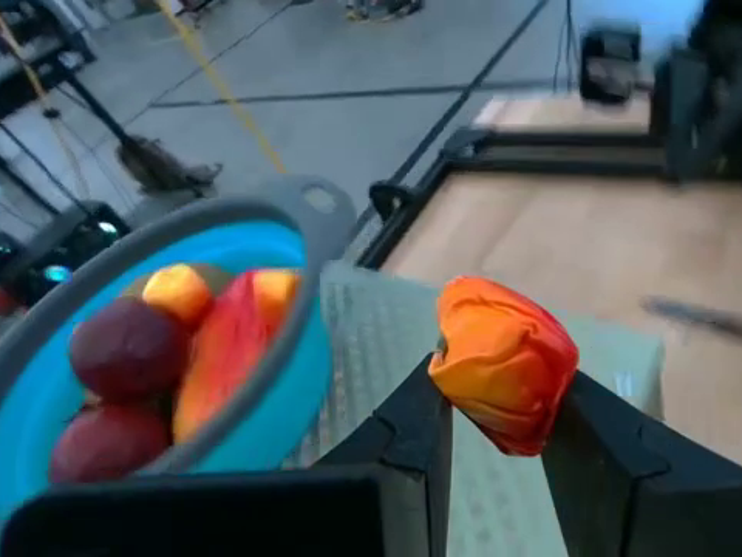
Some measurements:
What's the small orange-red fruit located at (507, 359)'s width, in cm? 2.4 centimeters.
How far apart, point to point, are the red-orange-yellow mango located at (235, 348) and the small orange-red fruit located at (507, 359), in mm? 195 millimeters.
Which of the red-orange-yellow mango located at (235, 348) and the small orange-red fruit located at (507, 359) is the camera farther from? The red-orange-yellow mango.
